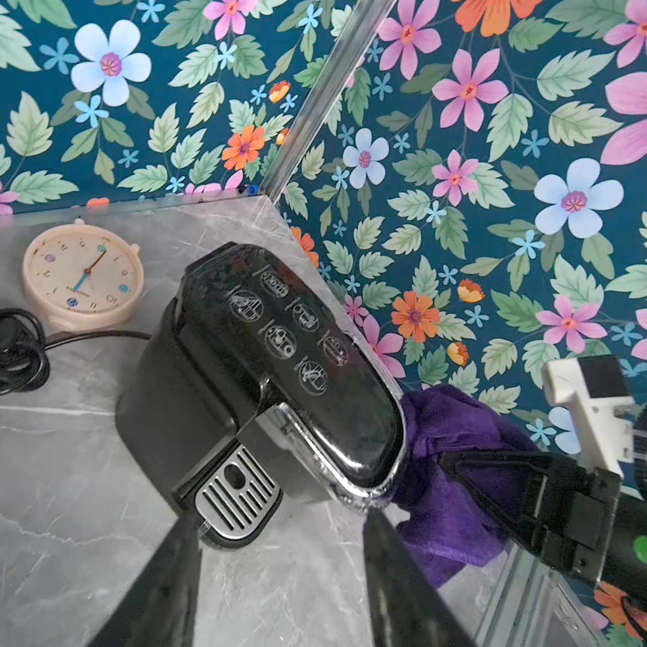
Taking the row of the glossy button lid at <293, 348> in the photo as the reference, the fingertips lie below it.
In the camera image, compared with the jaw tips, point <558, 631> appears lower.
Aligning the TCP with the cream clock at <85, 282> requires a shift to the left.
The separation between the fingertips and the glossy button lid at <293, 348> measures 16 cm.
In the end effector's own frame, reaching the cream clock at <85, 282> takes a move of 23 cm left, 8 cm down and 34 cm forward.
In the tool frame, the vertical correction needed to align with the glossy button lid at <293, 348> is 4 cm down.
